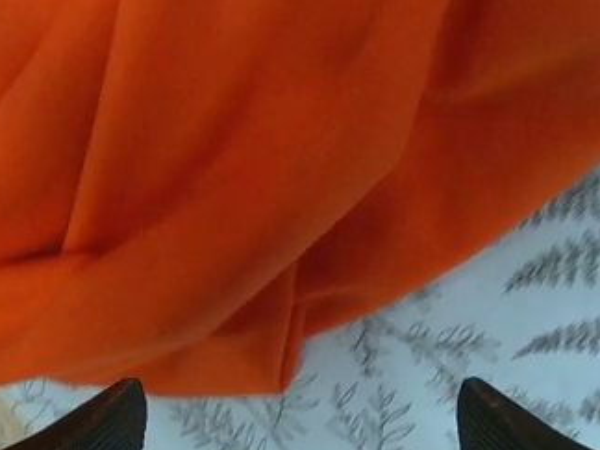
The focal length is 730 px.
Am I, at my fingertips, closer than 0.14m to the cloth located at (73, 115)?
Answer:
Yes.
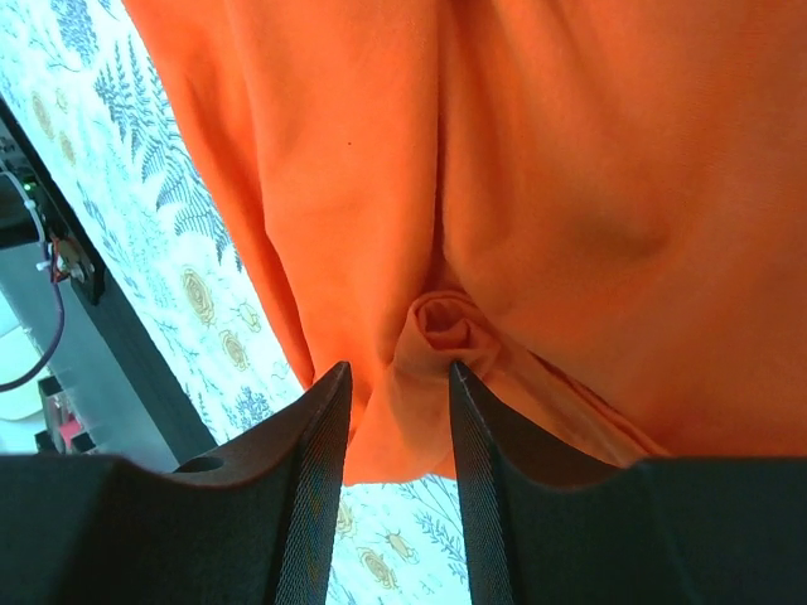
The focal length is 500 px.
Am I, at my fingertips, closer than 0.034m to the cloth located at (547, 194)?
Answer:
No.
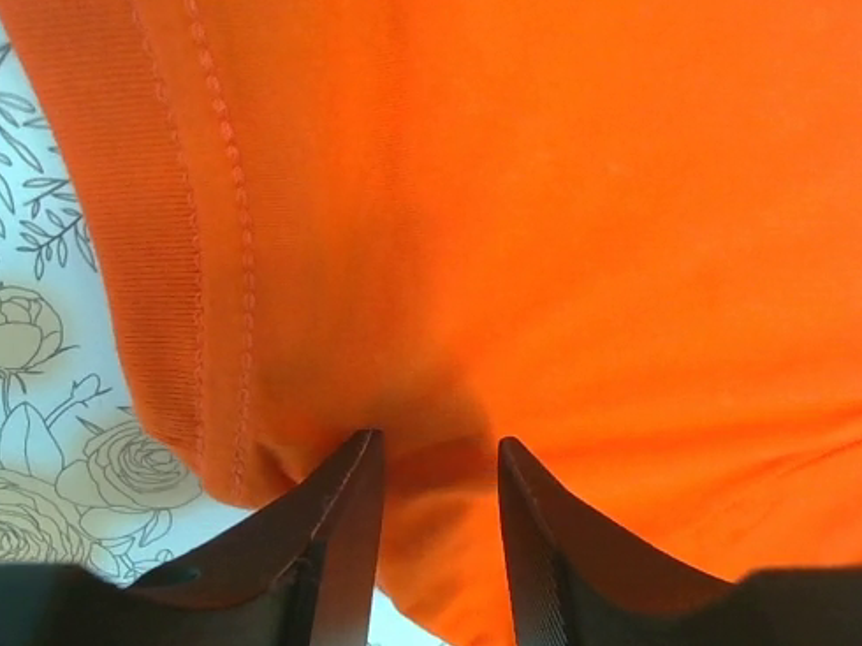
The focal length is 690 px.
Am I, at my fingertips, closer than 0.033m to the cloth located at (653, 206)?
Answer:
No.
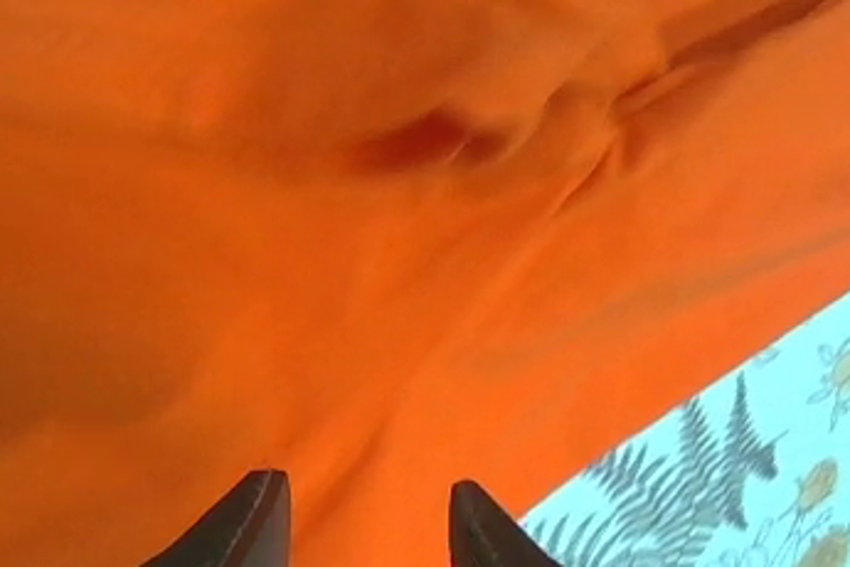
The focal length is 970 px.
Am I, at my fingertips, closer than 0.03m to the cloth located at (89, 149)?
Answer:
No.
